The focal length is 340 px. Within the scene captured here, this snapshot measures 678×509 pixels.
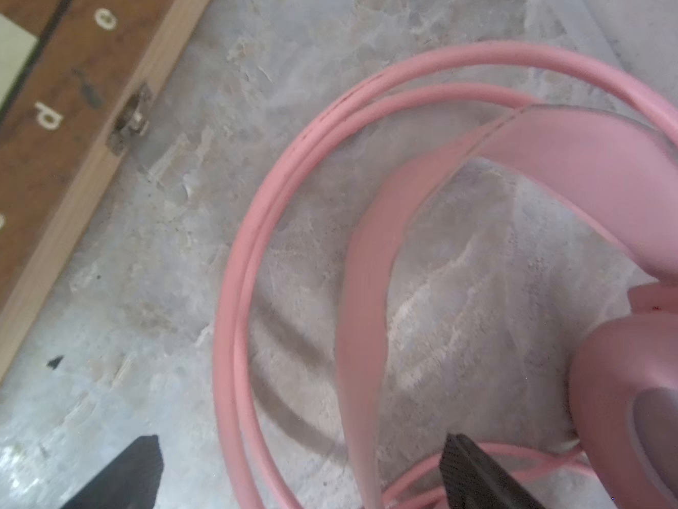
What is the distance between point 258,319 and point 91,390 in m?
0.060

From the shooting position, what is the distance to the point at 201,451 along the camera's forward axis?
12.1cm

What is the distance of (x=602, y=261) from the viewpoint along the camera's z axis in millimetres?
178

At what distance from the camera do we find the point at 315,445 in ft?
0.448

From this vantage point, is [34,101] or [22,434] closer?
[34,101]

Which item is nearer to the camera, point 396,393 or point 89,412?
point 89,412

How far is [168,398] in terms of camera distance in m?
0.116

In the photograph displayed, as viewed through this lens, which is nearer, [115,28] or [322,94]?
[115,28]

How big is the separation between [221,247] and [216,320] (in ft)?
0.078

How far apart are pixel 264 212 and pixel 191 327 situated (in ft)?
0.153

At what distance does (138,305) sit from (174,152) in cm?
5.0

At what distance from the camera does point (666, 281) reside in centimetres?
13.5

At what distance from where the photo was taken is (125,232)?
107mm

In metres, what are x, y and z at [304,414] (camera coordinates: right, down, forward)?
(-0.014, 0.059, 0.134)

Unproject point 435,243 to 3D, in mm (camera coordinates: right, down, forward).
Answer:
(39, -4, 147)

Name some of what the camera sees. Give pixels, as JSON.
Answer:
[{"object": "pink headband", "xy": [363, 301]}]

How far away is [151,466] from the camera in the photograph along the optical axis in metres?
0.090

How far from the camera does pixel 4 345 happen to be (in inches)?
3.43
